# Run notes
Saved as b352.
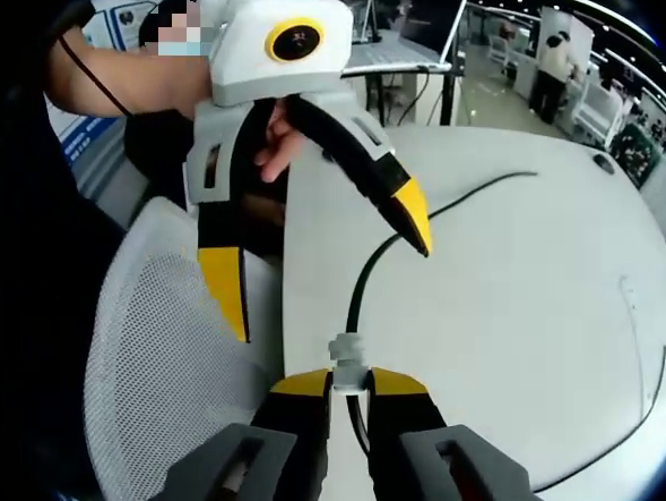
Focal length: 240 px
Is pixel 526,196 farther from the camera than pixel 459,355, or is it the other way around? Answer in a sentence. Pixel 526,196 is farther.
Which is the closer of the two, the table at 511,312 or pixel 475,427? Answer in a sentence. That would be pixel 475,427.
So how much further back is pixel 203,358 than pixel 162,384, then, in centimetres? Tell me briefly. by 5.2 centimeters
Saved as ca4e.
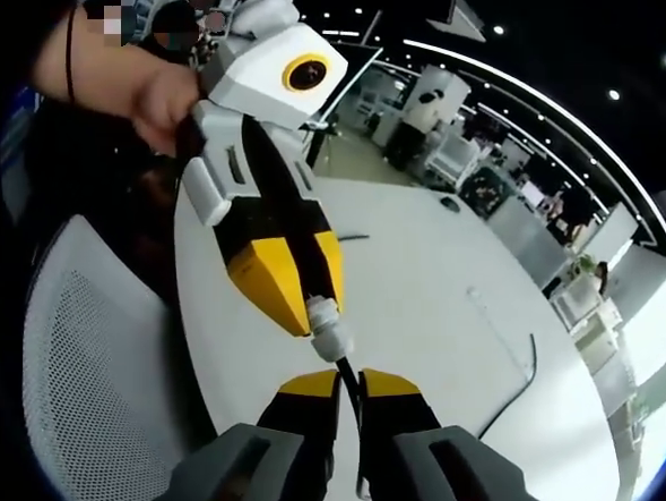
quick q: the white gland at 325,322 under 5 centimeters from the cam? no
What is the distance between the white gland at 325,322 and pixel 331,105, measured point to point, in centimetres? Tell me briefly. Straight line: 53.2 centimeters.
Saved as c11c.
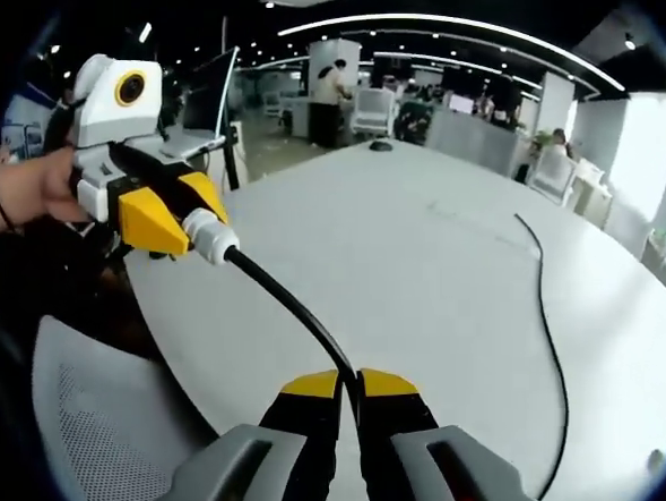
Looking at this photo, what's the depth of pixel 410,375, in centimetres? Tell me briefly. About 23.5 centimeters from the camera.
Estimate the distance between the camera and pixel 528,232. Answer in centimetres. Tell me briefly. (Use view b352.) Estimated at 27.5 centimeters.
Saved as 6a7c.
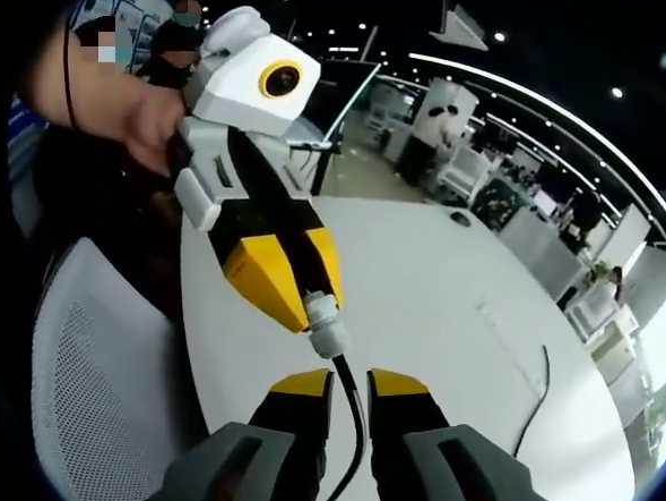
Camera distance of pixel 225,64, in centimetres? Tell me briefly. 9.2 centimeters, roughly.
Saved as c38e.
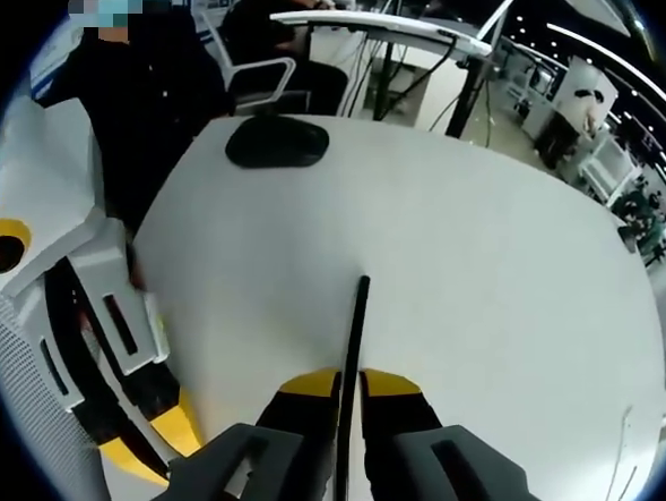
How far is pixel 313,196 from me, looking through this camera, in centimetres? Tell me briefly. 19.1 centimeters or so.
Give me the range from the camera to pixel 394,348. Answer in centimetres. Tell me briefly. About 13.0 centimeters from the camera.
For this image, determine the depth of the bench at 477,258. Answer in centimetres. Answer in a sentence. It's roughly 17.2 centimeters from the lens.
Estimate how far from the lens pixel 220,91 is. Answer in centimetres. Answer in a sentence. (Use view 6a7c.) I'd say 10.1 centimeters.
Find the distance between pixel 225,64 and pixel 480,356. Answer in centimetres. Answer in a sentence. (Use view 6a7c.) It's about 54.6 centimeters.
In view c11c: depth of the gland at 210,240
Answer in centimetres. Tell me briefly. Close to 10.4 centimeters.
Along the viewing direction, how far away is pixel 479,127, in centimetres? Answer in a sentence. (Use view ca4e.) Pixel 479,127 sits about 273.1 centimeters away.
